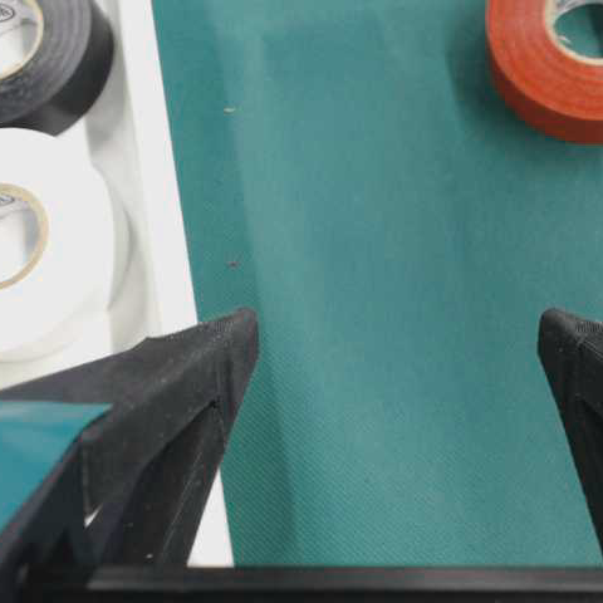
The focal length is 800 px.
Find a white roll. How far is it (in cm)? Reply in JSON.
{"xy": [53, 225], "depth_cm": 25.6}
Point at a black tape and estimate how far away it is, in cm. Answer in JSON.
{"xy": [55, 87], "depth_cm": 27.1}
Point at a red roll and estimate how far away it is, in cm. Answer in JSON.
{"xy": [578, 99], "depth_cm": 24.8}
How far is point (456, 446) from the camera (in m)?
0.248
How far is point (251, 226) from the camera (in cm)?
27.1
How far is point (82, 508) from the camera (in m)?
0.097
